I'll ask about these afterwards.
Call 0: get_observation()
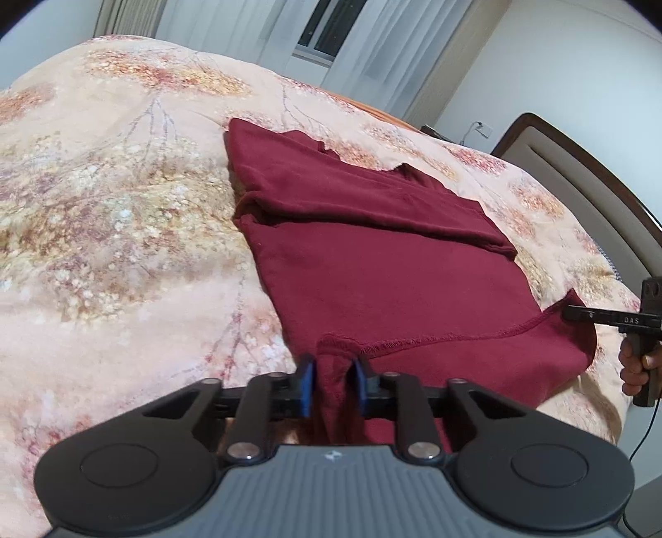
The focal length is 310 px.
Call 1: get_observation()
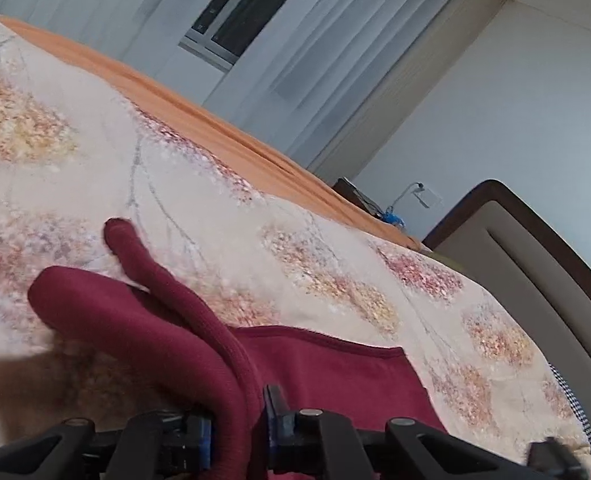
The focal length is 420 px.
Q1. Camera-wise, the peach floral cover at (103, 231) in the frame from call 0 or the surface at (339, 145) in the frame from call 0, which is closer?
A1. That would be the peach floral cover at (103, 231) in the frame from call 0.

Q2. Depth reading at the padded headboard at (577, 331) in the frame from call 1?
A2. That's 144.2 cm.

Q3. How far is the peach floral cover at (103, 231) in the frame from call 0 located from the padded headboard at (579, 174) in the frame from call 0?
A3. 207.3 cm or so.

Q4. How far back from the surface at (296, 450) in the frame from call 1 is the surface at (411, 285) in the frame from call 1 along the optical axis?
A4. Roughly 72.5 cm.

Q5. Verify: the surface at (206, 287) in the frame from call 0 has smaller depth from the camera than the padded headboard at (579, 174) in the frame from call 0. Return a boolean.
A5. True

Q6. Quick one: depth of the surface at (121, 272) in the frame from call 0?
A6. Roughly 14.3 cm.

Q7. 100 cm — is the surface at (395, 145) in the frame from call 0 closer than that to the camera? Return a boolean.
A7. True

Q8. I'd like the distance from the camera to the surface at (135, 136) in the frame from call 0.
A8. It's 22.7 cm away.

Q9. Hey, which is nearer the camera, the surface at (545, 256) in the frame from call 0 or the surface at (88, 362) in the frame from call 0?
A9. The nearer one is the surface at (88, 362) in the frame from call 0.

